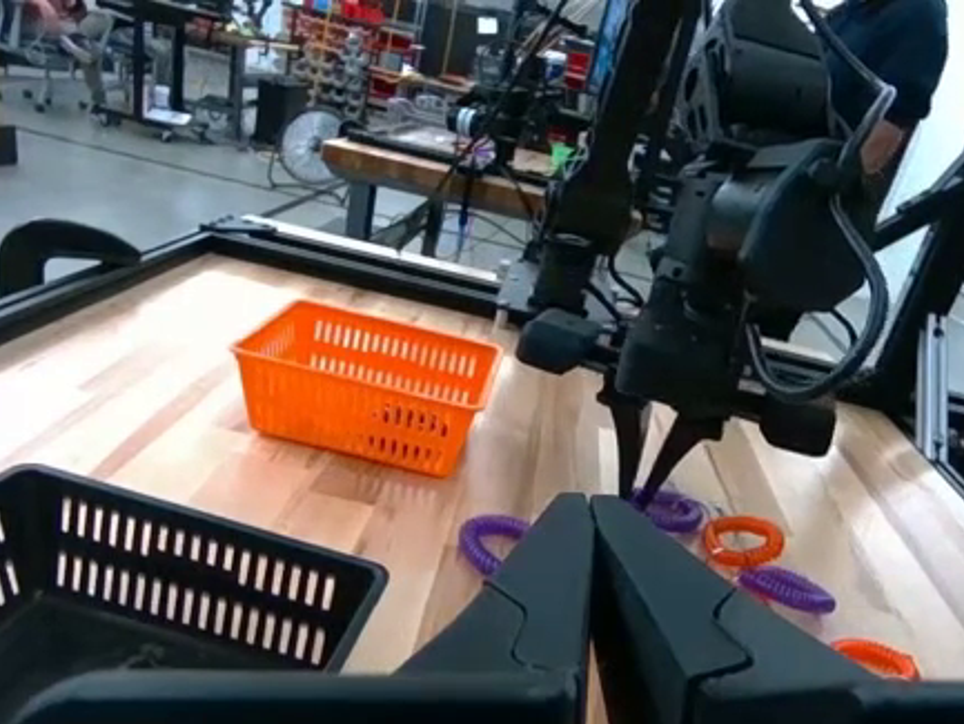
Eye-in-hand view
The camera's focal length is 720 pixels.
Does the orange basket seen at (x=366, y=386) appear on the left or right relative to the tool tip? Left.
Relative to my fingertips, how far to the side is the black basket seen at (x=65, y=578)? Left 20.2 cm.
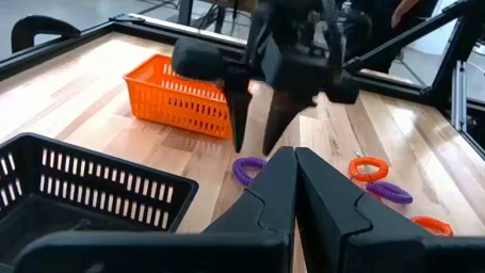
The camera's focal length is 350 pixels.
Does the purple spring keychain seen at (x=383, y=188) appear on the left or right relative to the tool tip? Right.
Relative to my fingertips, how far to the side is the black basket seen at (x=44, y=187)? Left 20.2 cm.
